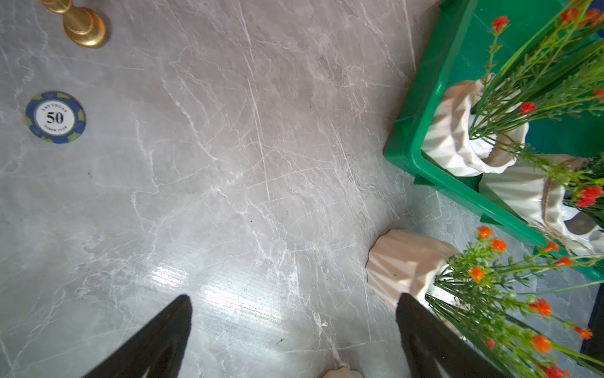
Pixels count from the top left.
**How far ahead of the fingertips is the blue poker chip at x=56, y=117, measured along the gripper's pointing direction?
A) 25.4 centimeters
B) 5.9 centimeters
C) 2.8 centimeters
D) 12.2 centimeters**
D

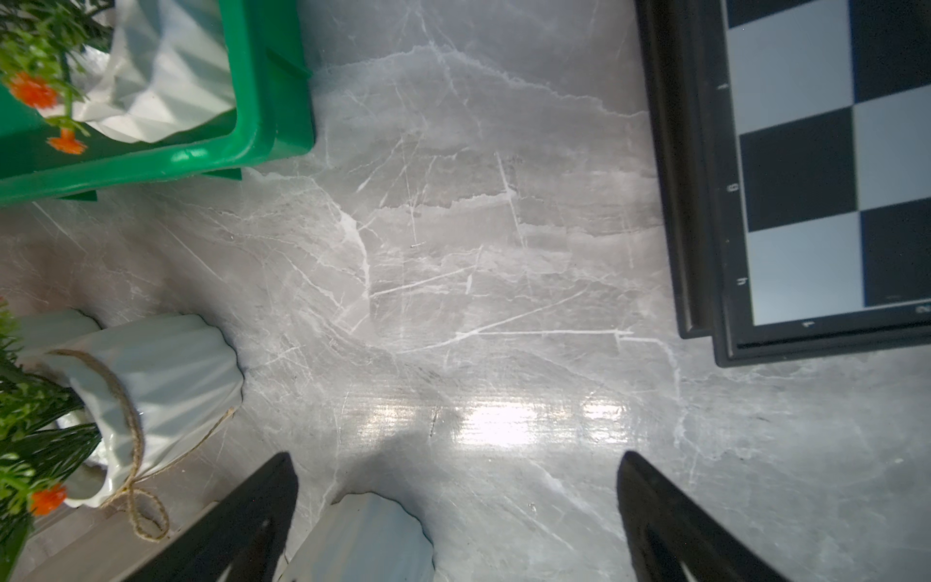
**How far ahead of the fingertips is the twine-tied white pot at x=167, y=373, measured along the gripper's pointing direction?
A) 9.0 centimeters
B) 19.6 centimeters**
A

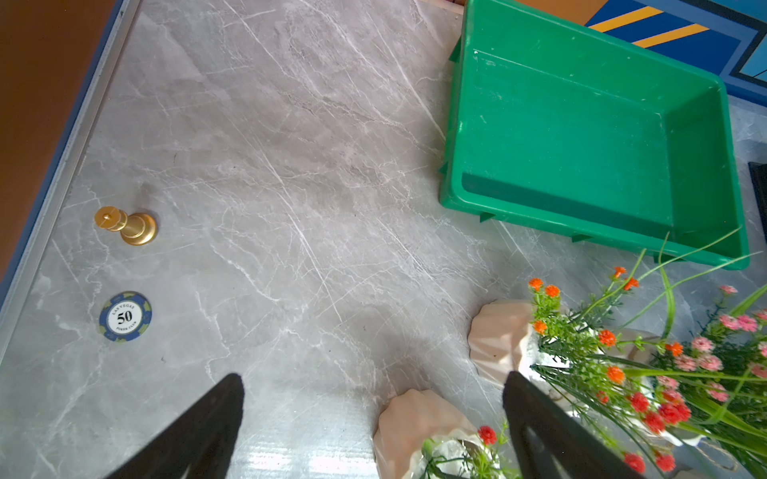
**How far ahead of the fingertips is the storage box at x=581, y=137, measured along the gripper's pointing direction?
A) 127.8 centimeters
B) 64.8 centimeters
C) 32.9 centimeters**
C

